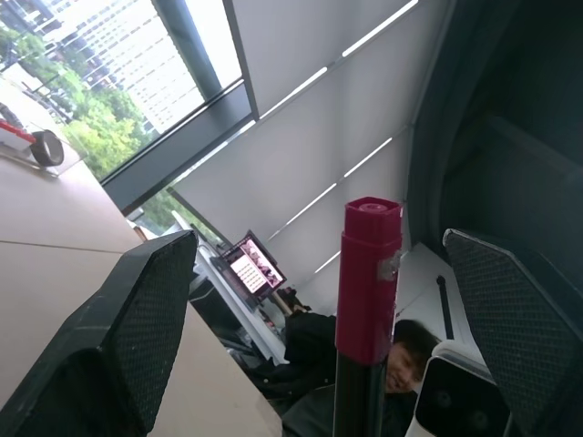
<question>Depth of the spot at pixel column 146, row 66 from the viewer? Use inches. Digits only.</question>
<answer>67.8</answer>
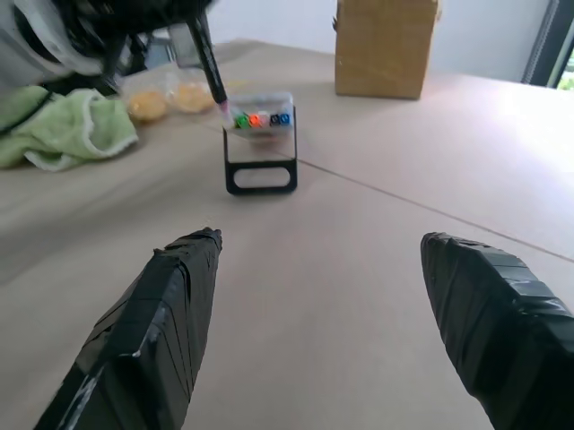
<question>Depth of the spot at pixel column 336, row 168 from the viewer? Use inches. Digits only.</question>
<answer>15.6</answer>
